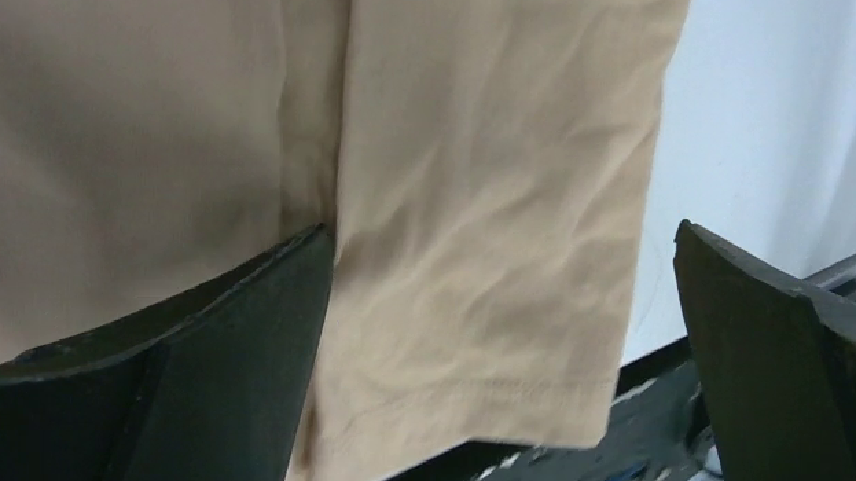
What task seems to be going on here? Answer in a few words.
Handling a piece of cloth
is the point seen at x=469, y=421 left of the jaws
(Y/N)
Y
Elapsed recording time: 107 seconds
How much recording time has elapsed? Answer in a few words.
107 seconds
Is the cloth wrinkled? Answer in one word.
Yes
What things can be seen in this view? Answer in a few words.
Beige fabric, dark gripper fingers, white surface, dark clutter
